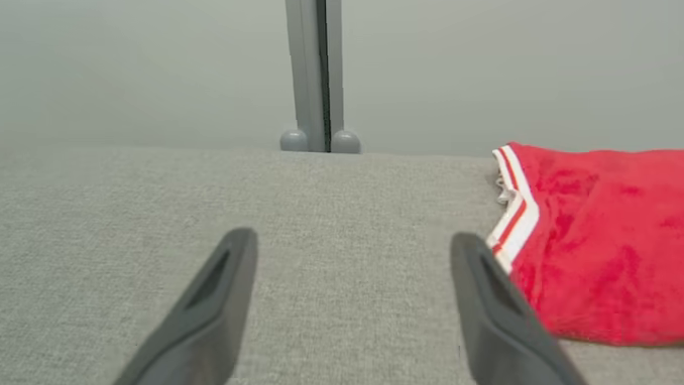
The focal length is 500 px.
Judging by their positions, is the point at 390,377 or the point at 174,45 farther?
the point at 174,45

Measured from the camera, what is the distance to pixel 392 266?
0.255 metres

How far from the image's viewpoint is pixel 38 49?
0.665 meters

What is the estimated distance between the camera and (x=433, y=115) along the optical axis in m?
0.641

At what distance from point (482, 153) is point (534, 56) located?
5.43 inches

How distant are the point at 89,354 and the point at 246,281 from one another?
157 millimetres

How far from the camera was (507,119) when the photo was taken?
2.062ft

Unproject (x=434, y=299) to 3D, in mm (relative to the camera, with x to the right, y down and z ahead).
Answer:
(44, 51, 233)

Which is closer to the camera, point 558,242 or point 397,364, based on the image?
point 397,364

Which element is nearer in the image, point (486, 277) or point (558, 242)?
point (486, 277)

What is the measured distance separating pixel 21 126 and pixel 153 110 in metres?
0.216

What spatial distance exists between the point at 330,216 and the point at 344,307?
0.079m

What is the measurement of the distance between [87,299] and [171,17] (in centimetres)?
46.8

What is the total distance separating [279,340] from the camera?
0.703ft

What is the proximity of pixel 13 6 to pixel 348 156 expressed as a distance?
0.532 meters

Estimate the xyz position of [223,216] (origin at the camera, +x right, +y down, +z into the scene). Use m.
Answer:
(-0.072, 0.014, 0.301)

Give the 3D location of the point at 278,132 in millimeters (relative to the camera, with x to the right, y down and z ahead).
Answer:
(-86, -82, 682)

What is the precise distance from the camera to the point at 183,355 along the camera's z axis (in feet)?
0.244

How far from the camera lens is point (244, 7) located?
0.599 m

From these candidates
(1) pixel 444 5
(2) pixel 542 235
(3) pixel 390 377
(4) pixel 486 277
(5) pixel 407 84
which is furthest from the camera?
(5) pixel 407 84

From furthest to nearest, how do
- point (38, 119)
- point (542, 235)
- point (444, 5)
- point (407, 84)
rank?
point (38, 119) → point (407, 84) → point (444, 5) → point (542, 235)

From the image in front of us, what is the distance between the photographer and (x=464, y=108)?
0.630 meters

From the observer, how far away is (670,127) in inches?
23.69
